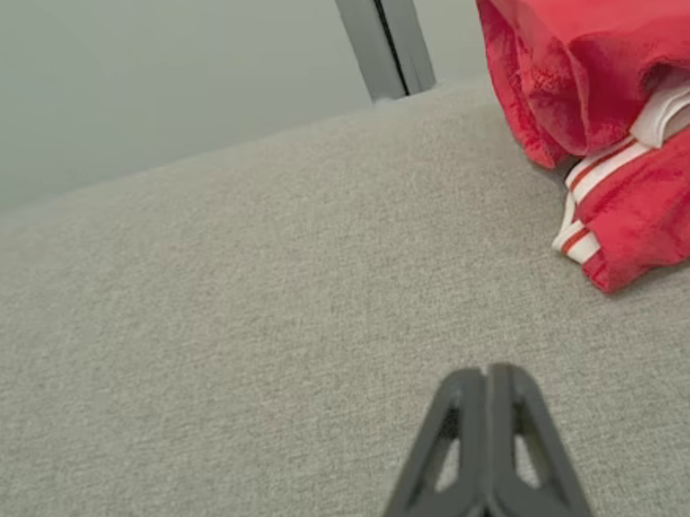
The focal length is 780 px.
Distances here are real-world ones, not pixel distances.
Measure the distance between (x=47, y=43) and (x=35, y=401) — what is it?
0.643 metres

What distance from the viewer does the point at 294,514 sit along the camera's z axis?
9.14 inches

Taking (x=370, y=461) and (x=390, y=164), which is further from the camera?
(x=390, y=164)

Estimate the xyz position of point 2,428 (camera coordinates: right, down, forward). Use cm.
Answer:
(-13.4, 6.8, 32.2)

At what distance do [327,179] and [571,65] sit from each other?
0.175 m

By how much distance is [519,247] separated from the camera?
299 millimetres

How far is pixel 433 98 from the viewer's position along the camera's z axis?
469 mm

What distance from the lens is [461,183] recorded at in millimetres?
356

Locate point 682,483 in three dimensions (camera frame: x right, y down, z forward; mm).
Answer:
(91, 60, 194)

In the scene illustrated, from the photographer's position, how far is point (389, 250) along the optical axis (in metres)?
0.328

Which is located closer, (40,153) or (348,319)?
(348,319)

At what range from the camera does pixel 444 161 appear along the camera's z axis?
381mm

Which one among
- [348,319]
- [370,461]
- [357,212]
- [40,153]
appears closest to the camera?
[370,461]

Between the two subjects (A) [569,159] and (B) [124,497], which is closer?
(B) [124,497]

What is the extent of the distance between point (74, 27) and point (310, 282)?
647 millimetres

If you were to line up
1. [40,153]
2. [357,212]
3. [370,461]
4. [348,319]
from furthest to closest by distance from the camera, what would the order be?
[40,153] > [357,212] > [348,319] > [370,461]

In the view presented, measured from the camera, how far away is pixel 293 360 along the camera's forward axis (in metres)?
0.290

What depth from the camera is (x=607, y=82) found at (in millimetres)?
259

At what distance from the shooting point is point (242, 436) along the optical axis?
0.877 feet

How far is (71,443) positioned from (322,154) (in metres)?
0.214

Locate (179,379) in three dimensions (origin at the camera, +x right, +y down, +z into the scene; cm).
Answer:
(-6.2, 4.7, 30.5)

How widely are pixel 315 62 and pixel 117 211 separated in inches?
17.42

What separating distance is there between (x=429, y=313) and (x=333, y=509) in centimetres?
8.6
